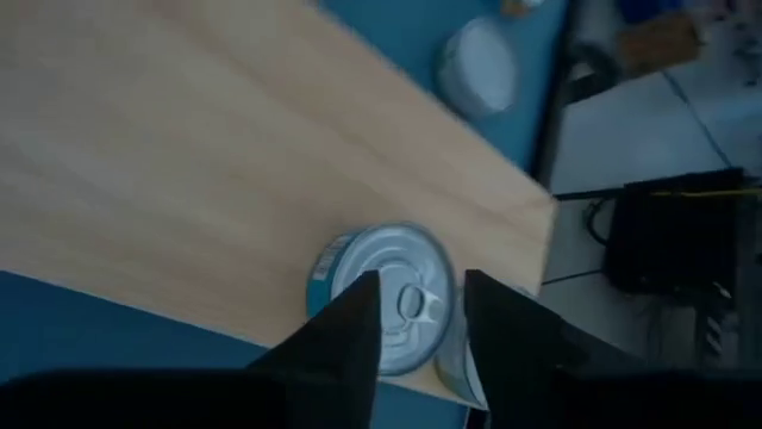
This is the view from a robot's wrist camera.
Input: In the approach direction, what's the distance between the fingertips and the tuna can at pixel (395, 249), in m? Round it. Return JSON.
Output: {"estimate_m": 0.10}
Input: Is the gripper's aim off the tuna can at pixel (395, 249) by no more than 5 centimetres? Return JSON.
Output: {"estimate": true}
